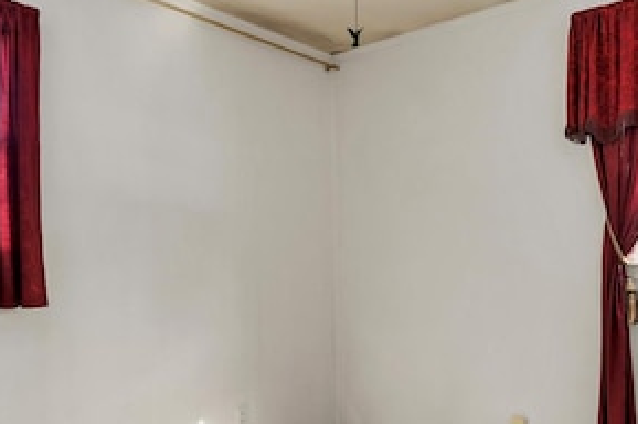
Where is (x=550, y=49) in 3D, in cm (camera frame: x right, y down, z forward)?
(121, -83, 325)

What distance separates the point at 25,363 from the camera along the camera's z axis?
2.58 m

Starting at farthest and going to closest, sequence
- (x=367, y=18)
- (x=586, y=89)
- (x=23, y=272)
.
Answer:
(x=367, y=18) → (x=586, y=89) → (x=23, y=272)

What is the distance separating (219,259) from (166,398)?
0.80m

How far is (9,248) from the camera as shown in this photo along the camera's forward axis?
251 centimetres

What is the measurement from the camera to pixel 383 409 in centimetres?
382

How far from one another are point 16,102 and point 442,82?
226 cm

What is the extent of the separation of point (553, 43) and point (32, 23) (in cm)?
249

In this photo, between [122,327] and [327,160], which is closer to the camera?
[122,327]

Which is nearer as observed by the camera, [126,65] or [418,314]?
[126,65]

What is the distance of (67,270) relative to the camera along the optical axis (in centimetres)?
276

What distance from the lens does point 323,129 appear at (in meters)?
4.15

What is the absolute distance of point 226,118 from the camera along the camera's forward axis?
11.6 ft

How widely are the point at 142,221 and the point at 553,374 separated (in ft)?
7.35

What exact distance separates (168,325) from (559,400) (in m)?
2.05

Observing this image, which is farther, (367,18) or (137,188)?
(367,18)

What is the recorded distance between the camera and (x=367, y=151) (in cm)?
400

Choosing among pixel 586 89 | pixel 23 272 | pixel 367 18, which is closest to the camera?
pixel 23 272

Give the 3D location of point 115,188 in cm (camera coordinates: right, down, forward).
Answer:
(-97, -10, 298)

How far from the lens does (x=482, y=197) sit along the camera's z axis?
3.45m

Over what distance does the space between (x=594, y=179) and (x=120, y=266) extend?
7.75ft

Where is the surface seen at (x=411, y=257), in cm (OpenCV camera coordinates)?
(57, 29, 374)

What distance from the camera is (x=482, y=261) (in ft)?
11.2
